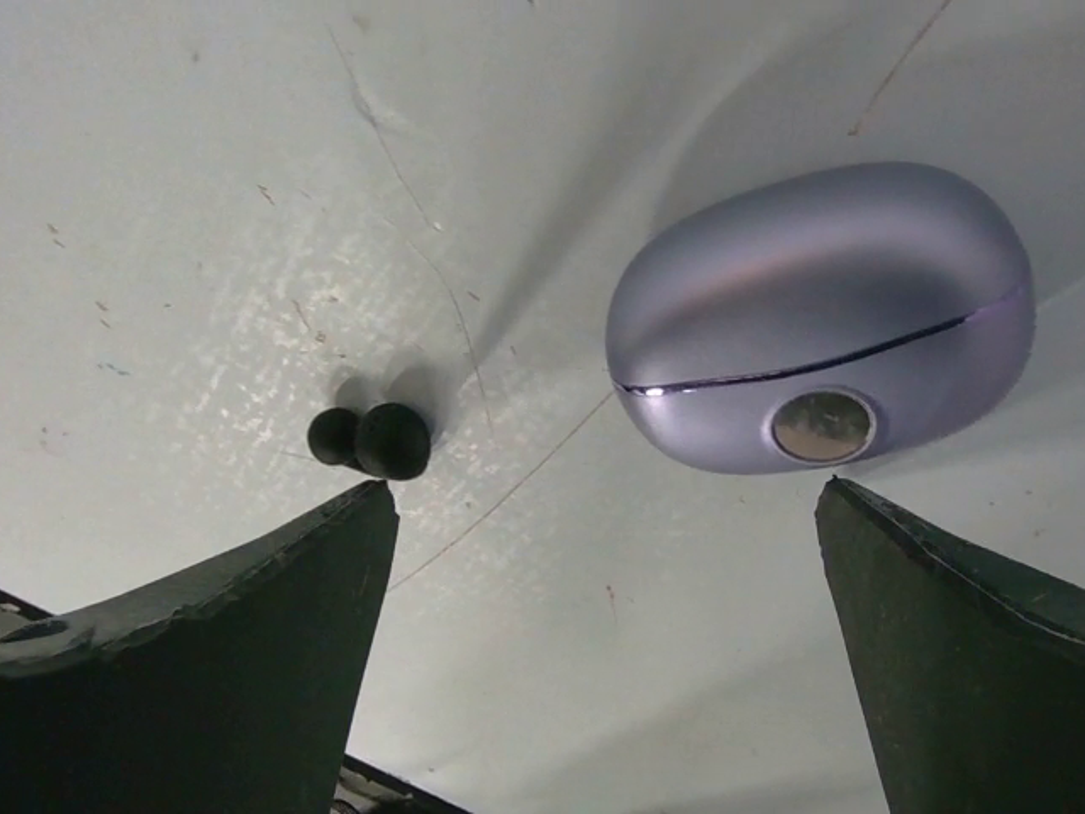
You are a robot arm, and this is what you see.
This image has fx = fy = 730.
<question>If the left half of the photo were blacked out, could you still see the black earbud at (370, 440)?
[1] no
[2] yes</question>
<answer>1</answer>
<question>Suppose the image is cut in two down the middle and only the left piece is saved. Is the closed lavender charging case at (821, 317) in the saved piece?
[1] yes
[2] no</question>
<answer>2</answer>
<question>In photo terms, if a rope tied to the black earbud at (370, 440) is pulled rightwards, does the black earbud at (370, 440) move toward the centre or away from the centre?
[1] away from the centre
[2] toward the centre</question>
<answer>2</answer>
